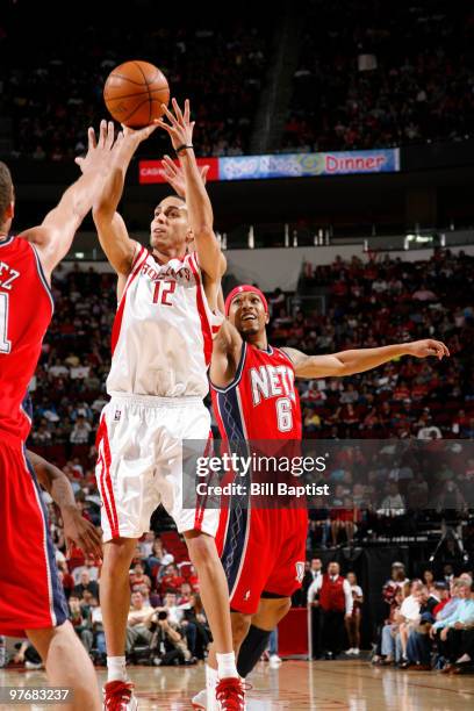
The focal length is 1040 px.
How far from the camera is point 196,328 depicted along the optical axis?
6.11m

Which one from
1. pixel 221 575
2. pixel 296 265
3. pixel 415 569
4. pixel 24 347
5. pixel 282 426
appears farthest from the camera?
pixel 296 265

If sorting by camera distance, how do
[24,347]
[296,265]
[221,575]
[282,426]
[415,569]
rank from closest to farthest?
[24,347] → [221,575] → [282,426] → [415,569] → [296,265]

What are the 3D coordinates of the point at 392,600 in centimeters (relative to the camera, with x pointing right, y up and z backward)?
(223, -351, -1498)

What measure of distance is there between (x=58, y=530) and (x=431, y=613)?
6.30m

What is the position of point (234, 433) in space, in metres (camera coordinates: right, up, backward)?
(-0.02, -0.51, -6.80)

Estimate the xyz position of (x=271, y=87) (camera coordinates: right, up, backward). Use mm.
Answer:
(1079, 8430, -32844)

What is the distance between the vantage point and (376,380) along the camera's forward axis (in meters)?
24.5

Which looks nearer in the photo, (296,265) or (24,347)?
(24,347)

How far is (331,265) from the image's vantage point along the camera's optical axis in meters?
28.8

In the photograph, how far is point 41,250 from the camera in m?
4.09

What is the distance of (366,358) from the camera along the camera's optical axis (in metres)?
7.63

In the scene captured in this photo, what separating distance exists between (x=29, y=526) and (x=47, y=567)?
16cm

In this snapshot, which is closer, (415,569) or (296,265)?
(415,569)

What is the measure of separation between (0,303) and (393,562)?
13.3 metres

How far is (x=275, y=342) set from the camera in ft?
87.2

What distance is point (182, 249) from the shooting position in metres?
6.49

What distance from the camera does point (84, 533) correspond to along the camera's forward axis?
13.1 ft

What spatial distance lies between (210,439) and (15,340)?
7.28 feet

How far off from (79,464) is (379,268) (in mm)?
10983

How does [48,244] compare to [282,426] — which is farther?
[282,426]

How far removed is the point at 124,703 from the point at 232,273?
23481mm

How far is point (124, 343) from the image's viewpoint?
604 centimetres
